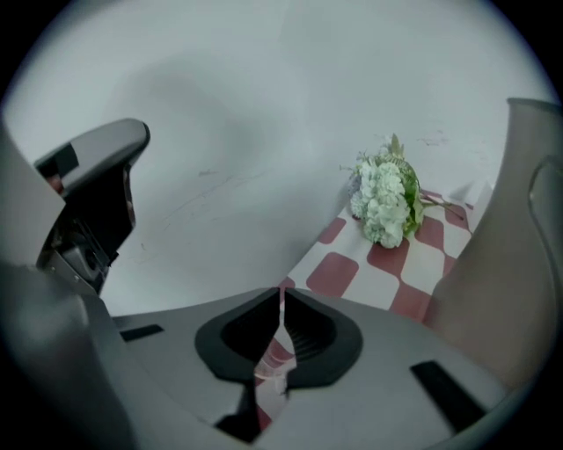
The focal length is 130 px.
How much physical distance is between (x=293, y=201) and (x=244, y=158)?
0.727 feet

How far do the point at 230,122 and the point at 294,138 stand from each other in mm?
216

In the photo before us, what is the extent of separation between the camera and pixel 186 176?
263 millimetres

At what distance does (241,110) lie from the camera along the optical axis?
27.8 cm

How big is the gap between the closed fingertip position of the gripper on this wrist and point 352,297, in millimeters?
140

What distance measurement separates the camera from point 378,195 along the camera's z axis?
0.180m

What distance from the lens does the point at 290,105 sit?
1.139ft

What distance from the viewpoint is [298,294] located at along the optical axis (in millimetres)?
90

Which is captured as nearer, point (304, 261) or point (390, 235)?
point (390, 235)

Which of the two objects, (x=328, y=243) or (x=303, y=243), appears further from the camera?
(x=303, y=243)

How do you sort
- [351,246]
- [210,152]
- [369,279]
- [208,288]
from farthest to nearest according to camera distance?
1. [208,288]
2. [210,152]
3. [351,246]
4. [369,279]

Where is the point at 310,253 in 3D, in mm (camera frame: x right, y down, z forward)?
(56, 59, 252)

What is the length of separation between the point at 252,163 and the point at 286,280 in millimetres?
316

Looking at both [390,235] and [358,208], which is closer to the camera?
[390,235]

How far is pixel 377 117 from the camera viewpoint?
244 millimetres

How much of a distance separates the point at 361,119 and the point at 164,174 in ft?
1.693

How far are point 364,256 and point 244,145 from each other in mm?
382

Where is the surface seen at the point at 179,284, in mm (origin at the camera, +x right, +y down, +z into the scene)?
(-290, 171, 298)

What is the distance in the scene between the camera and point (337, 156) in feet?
1.370

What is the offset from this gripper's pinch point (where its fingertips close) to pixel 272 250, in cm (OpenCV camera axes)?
(-2.9, 4.5, 36.1)

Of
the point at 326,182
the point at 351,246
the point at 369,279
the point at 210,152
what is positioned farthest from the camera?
the point at 326,182

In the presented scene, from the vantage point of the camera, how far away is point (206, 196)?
12.07 inches

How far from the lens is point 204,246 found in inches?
13.00

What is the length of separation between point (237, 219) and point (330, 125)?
0.417m

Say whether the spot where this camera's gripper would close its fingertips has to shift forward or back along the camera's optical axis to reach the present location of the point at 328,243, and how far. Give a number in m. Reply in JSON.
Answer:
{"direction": "forward", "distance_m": 0.148}

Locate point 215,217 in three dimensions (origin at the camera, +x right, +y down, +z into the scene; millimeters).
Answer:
(-178, -16, 334)

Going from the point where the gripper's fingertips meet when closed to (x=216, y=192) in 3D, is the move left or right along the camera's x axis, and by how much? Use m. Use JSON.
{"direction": "left", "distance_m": 0.163}
